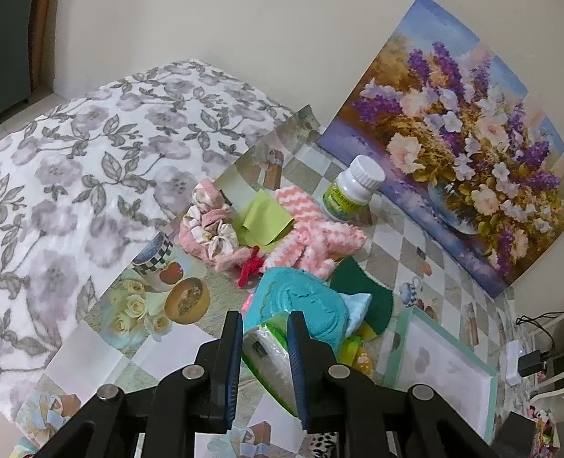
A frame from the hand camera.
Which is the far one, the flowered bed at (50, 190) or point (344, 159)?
Point (344, 159)
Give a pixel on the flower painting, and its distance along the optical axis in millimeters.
(463, 136), 435 millimeters
